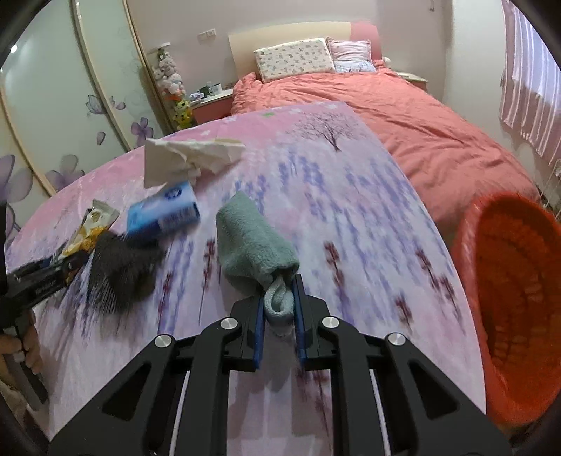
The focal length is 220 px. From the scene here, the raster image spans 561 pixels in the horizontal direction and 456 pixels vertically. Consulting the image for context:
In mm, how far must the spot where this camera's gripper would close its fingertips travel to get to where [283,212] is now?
76

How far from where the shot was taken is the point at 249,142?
10.99 inches

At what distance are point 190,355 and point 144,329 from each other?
10.8 centimetres

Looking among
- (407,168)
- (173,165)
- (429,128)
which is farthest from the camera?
(429,128)

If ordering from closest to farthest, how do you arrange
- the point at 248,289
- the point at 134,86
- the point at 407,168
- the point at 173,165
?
the point at 248,289 → the point at 173,165 → the point at 407,168 → the point at 134,86

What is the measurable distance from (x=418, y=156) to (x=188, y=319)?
0.772m

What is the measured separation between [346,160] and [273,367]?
205 mm

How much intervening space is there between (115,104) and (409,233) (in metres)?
1.899

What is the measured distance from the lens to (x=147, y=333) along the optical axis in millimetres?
128

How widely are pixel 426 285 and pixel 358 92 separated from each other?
1441 mm

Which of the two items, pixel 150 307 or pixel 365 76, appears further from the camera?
pixel 365 76

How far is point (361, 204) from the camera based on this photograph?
0.176m

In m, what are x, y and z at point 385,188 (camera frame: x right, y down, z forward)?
(0.099, -0.038, 0.185)

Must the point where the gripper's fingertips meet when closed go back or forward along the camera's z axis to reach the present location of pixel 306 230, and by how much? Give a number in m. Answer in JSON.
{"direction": "forward", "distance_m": 0.039}

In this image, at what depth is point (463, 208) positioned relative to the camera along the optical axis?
0.463 m

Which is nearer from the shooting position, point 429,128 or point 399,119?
point 429,128

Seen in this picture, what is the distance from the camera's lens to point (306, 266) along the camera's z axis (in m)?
0.148

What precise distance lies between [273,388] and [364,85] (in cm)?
172.9

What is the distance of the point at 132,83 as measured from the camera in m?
1.257

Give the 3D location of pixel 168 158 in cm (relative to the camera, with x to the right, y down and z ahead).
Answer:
(-11.9, -7.5, 20.2)

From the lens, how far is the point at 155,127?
1712 mm

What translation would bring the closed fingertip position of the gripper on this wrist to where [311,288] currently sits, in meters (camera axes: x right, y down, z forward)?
(0.019, 0.003, 0.008)

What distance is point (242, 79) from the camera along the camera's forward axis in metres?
1.576

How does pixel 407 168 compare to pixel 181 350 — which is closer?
pixel 181 350

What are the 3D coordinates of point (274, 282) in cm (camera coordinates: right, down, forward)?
(-0.3, 2.4, 9.6)

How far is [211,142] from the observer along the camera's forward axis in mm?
218

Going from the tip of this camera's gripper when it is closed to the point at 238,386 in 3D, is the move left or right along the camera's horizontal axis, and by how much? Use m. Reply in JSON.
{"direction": "left", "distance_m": 0.025}
